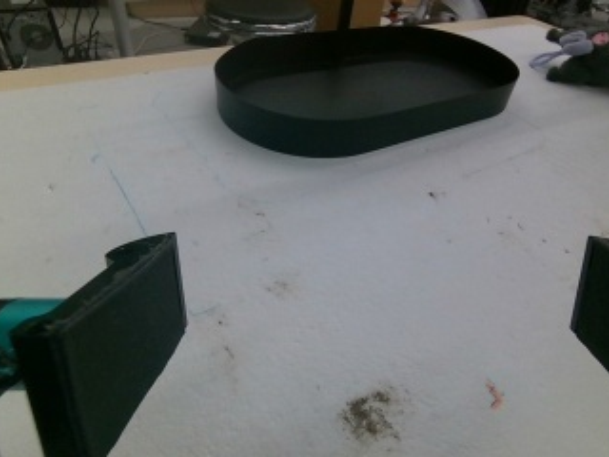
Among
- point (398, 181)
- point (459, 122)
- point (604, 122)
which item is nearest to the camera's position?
point (398, 181)

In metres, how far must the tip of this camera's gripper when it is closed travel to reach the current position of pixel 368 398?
0.087

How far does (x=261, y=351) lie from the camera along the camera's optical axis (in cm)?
18.5

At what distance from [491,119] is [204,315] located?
34.1 centimetres

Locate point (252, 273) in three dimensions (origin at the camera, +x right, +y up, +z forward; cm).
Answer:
(-2.7, -2.3, 21.9)

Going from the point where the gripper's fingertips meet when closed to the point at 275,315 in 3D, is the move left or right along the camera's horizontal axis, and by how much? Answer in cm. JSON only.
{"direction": "left", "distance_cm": 3.2}

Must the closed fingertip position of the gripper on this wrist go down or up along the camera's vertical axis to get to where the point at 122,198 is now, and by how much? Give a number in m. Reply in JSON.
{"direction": "up", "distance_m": 0.025}

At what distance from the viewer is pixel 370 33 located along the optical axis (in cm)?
43.8

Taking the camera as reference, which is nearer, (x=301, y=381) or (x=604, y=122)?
(x=301, y=381)

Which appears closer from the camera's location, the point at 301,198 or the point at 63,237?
the point at 63,237

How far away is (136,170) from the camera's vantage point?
27.9 cm

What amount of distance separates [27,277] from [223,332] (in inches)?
3.91

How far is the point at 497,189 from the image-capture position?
30.0cm

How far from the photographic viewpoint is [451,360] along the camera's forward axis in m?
0.187

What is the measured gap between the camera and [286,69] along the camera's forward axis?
0.415 meters

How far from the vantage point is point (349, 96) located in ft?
1.281

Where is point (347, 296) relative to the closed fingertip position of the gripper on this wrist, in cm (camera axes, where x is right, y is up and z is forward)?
(0.4, -2.7, 9.9)

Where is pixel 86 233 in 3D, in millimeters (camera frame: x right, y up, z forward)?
(-117, -3, 231)

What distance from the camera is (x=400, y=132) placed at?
32.4cm

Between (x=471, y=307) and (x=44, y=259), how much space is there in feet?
0.717

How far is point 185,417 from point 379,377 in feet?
0.263

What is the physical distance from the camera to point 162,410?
162 millimetres

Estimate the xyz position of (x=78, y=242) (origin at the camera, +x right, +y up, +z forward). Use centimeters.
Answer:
(-11.8, -0.7, 22.6)

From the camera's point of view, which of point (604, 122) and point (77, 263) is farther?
point (604, 122)

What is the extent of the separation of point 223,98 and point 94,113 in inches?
4.03

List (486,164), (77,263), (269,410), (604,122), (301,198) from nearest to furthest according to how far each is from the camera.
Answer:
(269,410) → (77,263) → (301,198) → (486,164) → (604,122)

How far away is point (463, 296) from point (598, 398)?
0.246ft
